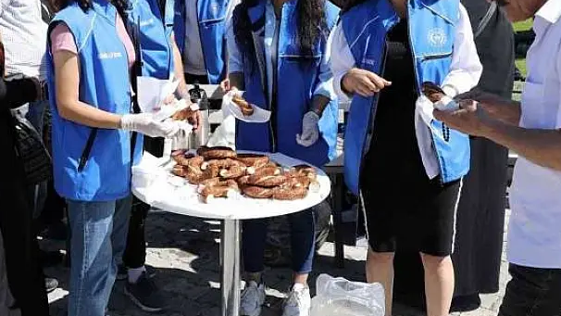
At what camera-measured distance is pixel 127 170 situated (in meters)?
2.95

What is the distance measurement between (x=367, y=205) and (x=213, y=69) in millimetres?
1912

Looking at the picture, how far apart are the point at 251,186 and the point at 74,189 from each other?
74cm

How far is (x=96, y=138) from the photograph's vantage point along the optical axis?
111 inches

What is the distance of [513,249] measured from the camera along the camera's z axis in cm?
219

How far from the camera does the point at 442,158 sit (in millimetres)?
3121

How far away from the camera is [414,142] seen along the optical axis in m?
3.20

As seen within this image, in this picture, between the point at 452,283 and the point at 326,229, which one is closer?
the point at 452,283

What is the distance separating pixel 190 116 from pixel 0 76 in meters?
0.83

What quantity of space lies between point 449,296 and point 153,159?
5.10 feet

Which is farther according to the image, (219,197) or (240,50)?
(240,50)

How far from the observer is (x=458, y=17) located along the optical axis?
125 inches

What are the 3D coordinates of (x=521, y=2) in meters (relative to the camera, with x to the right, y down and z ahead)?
(0.70, -0.46, 2.07)

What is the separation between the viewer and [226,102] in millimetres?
3362

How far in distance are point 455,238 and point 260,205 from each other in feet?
5.20

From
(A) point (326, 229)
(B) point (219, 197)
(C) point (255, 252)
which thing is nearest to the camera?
(B) point (219, 197)

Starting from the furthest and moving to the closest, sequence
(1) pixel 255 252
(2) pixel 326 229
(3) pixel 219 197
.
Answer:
(2) pixel 326 229
(1) pixel 255 252
(3) pixel 219 197

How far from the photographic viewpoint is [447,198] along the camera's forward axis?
10.7ft

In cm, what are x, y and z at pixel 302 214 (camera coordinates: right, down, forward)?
(11, 30, 375)

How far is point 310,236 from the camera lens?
381 cm

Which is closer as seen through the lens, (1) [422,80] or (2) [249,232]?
(1) [422,80]

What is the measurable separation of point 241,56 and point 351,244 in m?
1.86

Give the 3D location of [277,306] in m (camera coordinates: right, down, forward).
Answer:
(-0.02, 0.84, 4.02)
